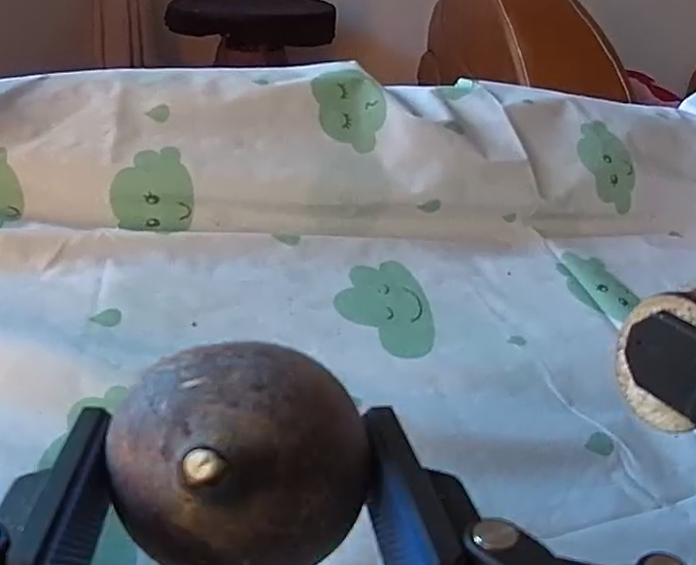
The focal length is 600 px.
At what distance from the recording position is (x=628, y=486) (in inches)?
7.69

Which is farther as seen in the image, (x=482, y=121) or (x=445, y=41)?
(x=445, y=41)

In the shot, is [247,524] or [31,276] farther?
[31,276]

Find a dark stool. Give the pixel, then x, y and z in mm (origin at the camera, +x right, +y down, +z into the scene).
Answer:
(251, 19), at (-290, -853, 1781)

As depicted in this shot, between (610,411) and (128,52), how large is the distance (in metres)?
2.228

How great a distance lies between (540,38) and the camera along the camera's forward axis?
1193mm

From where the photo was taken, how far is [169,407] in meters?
0.092

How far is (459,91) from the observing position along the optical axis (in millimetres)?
376

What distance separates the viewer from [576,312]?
282 mm

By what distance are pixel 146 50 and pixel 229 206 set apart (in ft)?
6.976

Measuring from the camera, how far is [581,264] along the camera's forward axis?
12.65 inches

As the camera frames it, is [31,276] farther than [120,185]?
No

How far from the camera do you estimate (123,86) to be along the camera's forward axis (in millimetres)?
311

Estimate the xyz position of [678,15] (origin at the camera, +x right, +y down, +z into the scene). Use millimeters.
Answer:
(1498, -1117, 2113)

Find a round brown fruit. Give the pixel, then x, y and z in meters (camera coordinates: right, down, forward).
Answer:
(239, 481), at (-0.016, 0.030, 0.086)

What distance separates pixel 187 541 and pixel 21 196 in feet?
0.830

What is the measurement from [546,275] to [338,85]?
16.3 cm

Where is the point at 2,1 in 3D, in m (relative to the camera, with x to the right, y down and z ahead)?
(-0.991, -0.848, 1.402)

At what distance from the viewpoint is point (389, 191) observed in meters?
0.323
